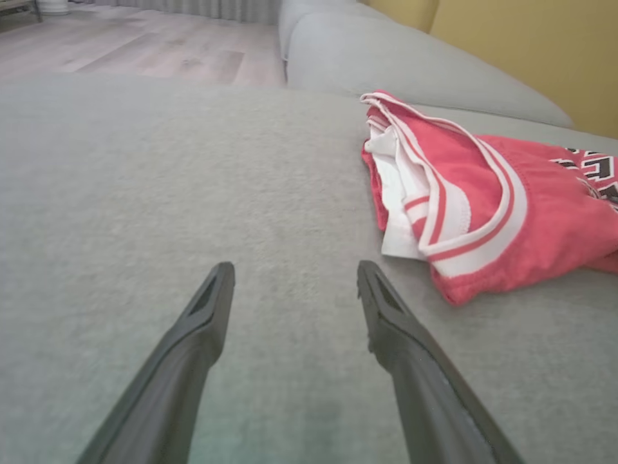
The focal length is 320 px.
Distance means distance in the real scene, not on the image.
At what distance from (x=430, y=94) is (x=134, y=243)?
0.61 m

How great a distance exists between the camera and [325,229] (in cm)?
18.1

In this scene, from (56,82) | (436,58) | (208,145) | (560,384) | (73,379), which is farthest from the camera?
(436,58)

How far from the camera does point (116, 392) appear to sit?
10.8 centimetres

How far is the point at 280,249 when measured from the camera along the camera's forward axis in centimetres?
16.6

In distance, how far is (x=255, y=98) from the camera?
32.8cm

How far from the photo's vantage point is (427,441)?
6.1 cm

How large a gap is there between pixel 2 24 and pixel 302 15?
2.06 m

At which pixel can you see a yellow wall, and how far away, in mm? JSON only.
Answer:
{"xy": [559, 51], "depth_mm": 778}

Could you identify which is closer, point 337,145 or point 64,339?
point 64,339

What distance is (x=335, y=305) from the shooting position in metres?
0.15

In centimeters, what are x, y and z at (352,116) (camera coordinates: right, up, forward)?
(4.2, 11.2, 31.6)

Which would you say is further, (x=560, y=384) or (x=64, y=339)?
(x=560, y=384)

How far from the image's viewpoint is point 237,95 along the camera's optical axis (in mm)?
329

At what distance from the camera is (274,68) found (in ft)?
6.22

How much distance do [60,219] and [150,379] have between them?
0.14m

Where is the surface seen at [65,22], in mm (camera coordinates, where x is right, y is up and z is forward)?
(-1710, 1480, 2121)

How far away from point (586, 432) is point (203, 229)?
0.645 feet
